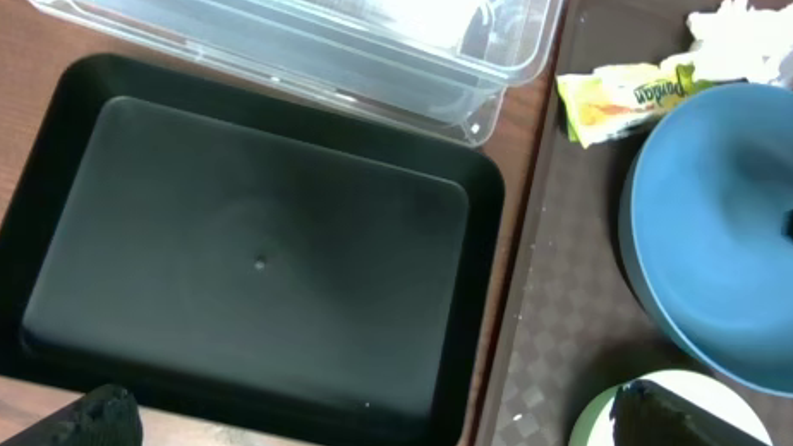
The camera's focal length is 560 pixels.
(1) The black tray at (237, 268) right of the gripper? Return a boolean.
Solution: False
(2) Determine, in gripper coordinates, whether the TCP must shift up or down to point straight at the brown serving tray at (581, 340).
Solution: Down
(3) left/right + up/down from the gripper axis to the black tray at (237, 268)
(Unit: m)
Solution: 0.084 metres left / 0.108 metres down
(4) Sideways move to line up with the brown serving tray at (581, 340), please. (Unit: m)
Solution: 0.135 metres right
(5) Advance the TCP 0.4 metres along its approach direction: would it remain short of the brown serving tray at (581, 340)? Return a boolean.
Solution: False
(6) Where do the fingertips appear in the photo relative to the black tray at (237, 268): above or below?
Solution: Below
